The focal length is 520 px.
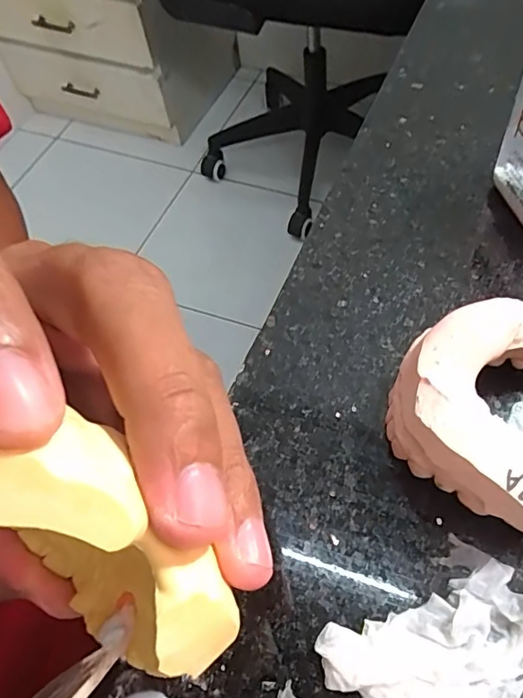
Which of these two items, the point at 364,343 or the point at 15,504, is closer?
the point at 15,504

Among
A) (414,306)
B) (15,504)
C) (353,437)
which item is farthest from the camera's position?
(414,306)

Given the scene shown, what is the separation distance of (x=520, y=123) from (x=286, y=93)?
1493 mm

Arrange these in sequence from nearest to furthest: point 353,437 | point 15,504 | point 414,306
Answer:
1. point 15,504
2. point 353,437
3. point 414,306

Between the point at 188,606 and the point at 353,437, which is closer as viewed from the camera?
the point at 188,606

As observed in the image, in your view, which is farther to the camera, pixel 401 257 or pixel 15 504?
pixel 401 257

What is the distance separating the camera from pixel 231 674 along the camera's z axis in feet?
0.37

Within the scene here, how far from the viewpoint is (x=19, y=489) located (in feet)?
0.24

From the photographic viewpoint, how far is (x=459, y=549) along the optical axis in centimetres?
11.9

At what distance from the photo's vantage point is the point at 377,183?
0.20 meters

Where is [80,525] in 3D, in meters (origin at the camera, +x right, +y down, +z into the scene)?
(-0.026, 0.026, 0.075)

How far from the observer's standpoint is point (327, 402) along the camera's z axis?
0.15 m

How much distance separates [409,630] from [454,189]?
15.5 cm

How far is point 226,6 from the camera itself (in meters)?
1.02

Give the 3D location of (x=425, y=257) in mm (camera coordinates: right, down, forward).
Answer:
(57, -29, 178)

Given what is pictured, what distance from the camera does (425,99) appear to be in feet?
0.75

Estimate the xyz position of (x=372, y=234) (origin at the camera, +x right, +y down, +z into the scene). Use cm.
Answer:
(4.1, -3.8, 18.8)

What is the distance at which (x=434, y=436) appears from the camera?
4.60 inches

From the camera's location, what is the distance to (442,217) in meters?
0.19

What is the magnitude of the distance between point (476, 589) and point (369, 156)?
0.533 feet

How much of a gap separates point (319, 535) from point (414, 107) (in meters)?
0.18

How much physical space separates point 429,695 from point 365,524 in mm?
43

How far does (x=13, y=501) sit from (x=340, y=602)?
81 mm
